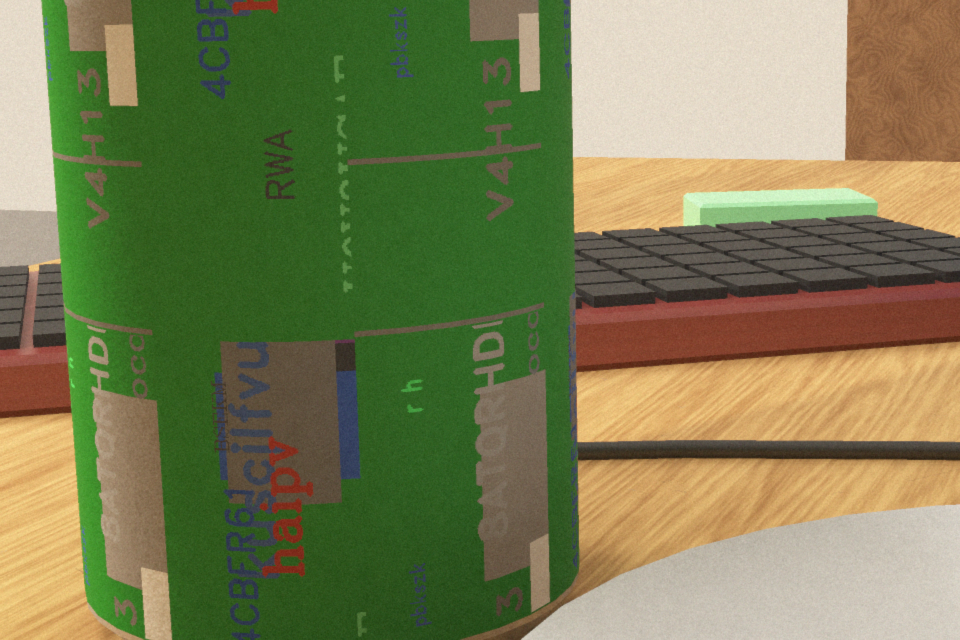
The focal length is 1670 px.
**Report the depth value at the spot at (348, 102). In millimetres, please. Number only.**
204

**Depth estimate for the spot at (425, 632), please. In millimetres, please. Number only.**
219

**So how far is the spot at (924, 298) from the spot at (348, 102)? In millimetres, please. Number only.**
251

**How far off is the spot at (781, 613) from whoever took this picture? In millimetres, please. Number only.**
207

**What distance is the spot at (108, 498) from the camera at? In millimetres, please. Number only.**
225

**Camera distance of the spot at (496, 47)? In millimetres, please. Number only.**
212

**Of the spot at (207, 7) and the spot at (924, 298), which is a longer way from the camera?**
spot at (924, 298)

**For the log: distance between the spot at (108, 498) and the spot at (207, 7)? In millimetres, please. Number only.**
68

